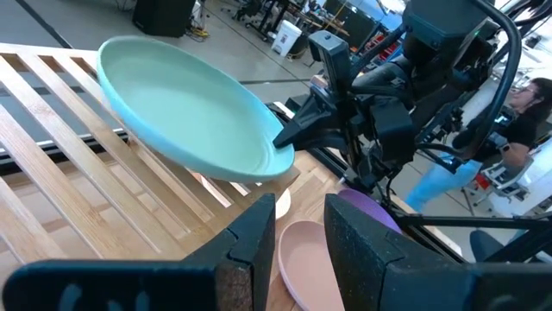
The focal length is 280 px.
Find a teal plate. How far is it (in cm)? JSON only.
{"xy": [186, 108], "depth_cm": 29.4}
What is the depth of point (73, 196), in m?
0.171
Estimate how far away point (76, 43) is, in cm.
225.8
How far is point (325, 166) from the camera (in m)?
0.821
